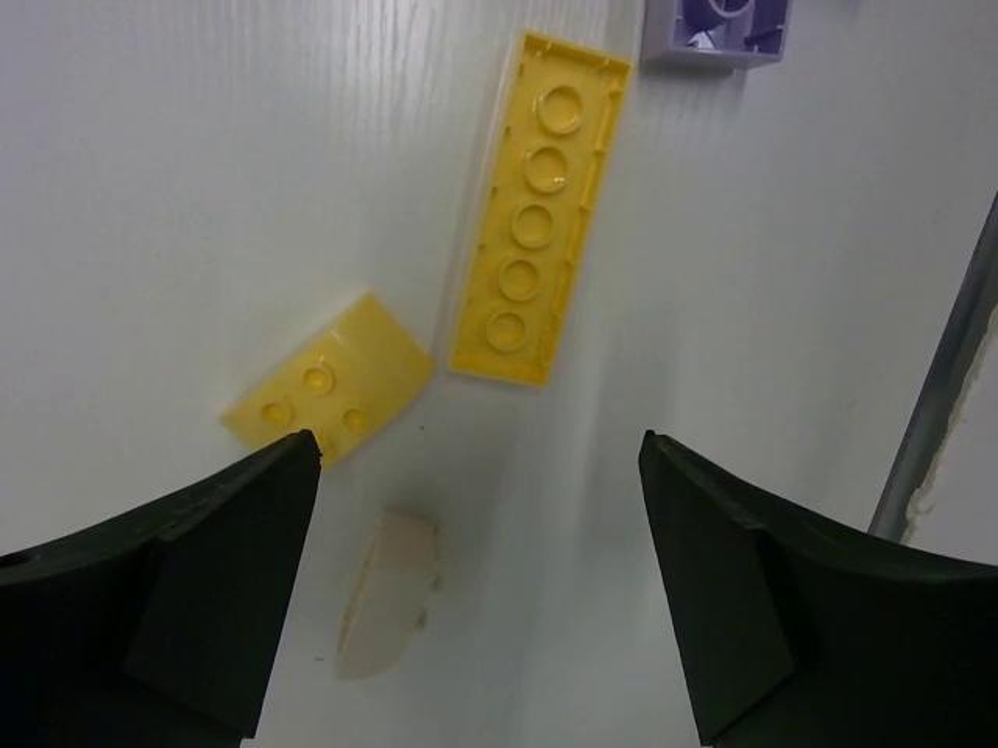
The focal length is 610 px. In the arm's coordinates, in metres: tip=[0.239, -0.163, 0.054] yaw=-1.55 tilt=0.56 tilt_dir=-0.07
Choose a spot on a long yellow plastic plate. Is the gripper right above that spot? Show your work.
Long yellow plastic plate: at (538, 211)
Going straight down, the gripper lands at: (473, 381)
Error right in the picture: about 0.019 m
Error up in the picture: about 0.055 m
Picture right, in the arm's axes = (cos(yaw), sin(yaw)) = (cos(-1.55), sin(-1.55)) = (0.021, -1.000)
Picture up, in the arm's axes = (-sin(yaw), cos(yaw)) = (1.000, 0.021)
Move = error right * picture right + error up * picture up = 0.019 * (0.021, -1.000) + 0.055 * (1.000, 0.021) = (0.055, -0.018) m
Goal = tip + move = (0.239, -0.163) + (0.055, -0.018) = (0.294, -0.181) m
Length of the move = sqrt(0.055^2 + (-0.018)^2) = 0.058 m
Lined up (within 0.02 m)? 0.058 >= 0.02, so no
